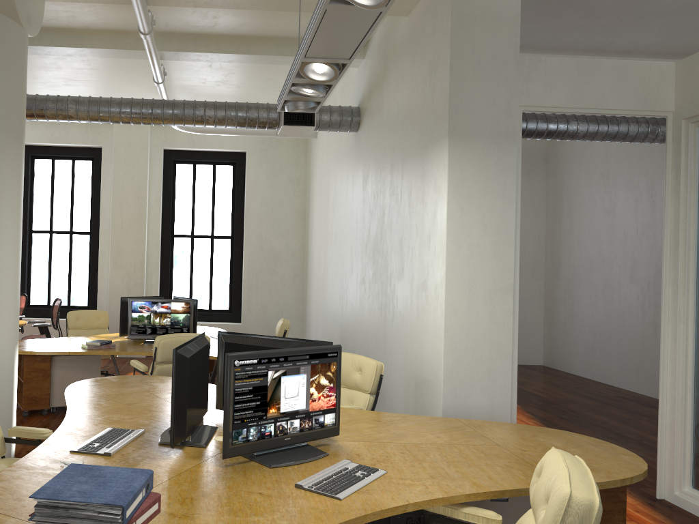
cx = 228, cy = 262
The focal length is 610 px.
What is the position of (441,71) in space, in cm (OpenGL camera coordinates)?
(170, 152, -484)

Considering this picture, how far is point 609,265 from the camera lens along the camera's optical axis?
32.2 ft

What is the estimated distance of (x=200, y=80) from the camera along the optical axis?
29.1 feet

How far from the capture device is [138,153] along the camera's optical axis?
11.3 metres

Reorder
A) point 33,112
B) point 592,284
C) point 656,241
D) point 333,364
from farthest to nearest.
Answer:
point 592,284 → point 656,241 → point 33,112 → point 333,364

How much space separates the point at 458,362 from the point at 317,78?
8.08 feet

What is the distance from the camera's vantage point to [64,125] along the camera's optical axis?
1144 centimetres

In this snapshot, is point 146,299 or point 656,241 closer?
point 146,299

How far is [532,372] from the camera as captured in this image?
10.8m

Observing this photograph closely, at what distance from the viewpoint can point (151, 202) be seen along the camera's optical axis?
37.7 feet

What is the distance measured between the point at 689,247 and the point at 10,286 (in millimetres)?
5307

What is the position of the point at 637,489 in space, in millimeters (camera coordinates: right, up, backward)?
(3324, -1849, -4915)

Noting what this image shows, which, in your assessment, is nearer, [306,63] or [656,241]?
[306,63]

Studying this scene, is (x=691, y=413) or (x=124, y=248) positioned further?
(x=124, y=248)

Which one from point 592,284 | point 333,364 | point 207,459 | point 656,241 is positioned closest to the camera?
point 207,459

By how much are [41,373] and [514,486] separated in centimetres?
518

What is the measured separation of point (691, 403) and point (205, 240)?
15366 millimetres

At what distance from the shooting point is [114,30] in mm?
7060

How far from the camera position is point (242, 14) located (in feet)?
21.4

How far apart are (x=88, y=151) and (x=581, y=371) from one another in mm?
9751

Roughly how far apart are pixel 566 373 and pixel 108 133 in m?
9.42

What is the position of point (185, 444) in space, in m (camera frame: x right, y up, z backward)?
(-0.23, -0.98, -3.25)

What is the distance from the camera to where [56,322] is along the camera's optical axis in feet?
30.4
